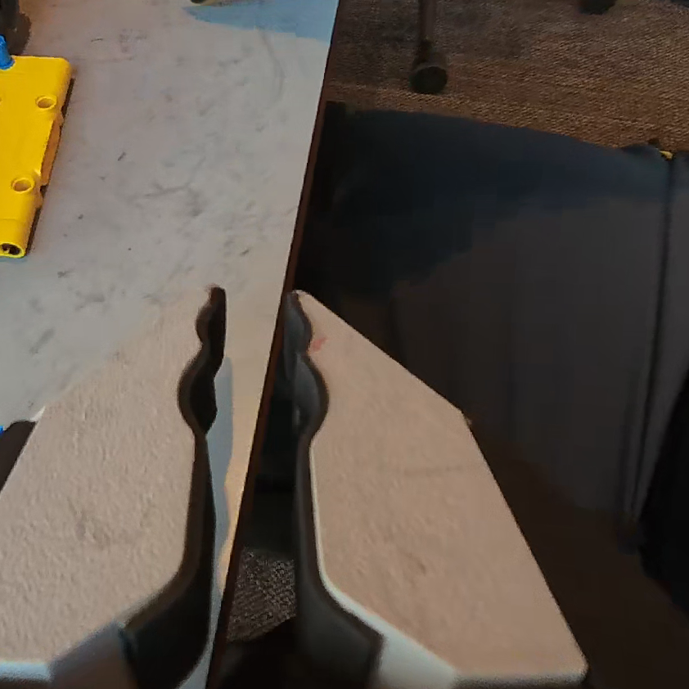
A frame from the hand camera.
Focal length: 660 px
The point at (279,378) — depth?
18 cm
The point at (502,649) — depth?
7 cm
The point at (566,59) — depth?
126 cm
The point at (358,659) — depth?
7 cm
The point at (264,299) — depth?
18 cm
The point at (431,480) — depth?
9 cm
